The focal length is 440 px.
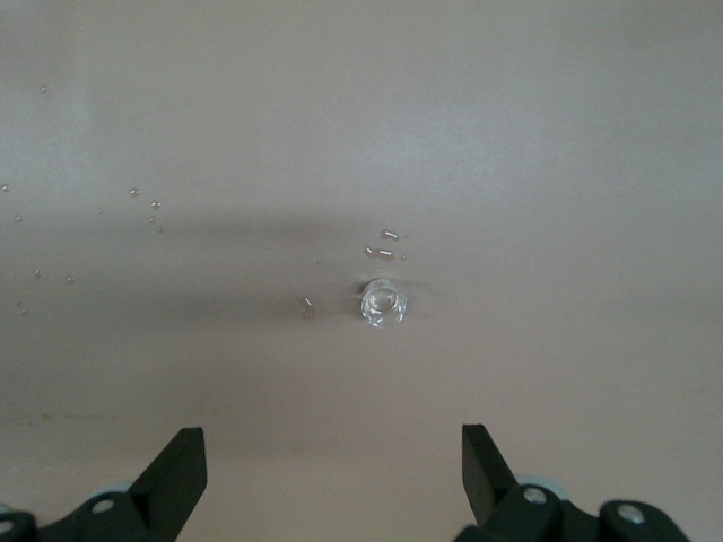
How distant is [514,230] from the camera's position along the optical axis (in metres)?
0.544

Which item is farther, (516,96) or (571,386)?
(571,386)

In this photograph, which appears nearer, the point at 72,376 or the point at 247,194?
the point at 247,194

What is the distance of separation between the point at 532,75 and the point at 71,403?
72.7 centimetres

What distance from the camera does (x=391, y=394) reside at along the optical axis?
589 millimetres

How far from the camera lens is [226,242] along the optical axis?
548 millimetres

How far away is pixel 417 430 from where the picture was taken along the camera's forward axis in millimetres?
600

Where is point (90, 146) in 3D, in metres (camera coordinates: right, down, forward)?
(-0.331, -0.154, 0.524)

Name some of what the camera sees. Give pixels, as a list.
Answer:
- glass (383, 302)

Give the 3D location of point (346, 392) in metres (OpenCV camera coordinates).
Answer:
(-0.024, 0.161, 0.588)

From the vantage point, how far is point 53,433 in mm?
598

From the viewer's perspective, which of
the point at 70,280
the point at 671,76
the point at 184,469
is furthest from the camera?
the point at 70,280

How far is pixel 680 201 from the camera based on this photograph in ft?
1.759

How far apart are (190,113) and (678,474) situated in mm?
814

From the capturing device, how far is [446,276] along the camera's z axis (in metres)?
0.556

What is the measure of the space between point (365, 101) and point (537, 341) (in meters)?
0.375

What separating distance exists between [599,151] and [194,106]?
0.488 m

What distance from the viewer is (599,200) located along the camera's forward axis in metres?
0.537
